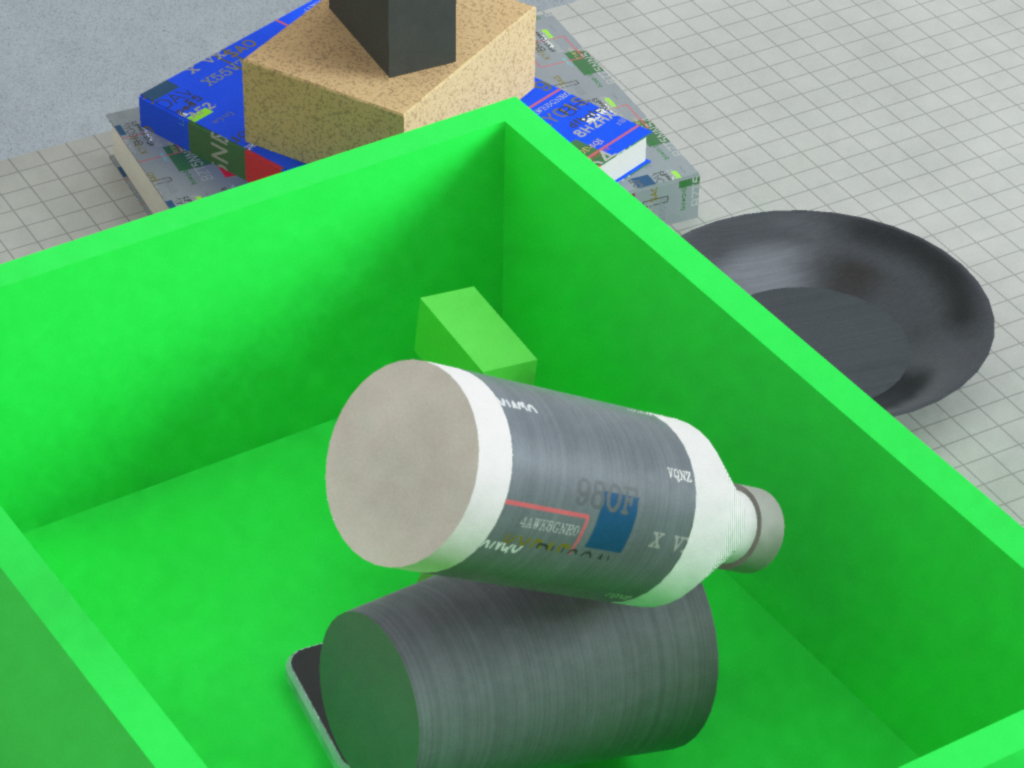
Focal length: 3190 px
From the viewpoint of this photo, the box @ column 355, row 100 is 1350 millimeters away.
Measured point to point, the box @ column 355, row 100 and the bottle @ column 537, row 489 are 412 millimeters apart.
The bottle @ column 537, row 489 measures 63 millimeters across.
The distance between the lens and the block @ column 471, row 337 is 1194 millimeters.
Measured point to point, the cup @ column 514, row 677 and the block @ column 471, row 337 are 180 millimeters apart.
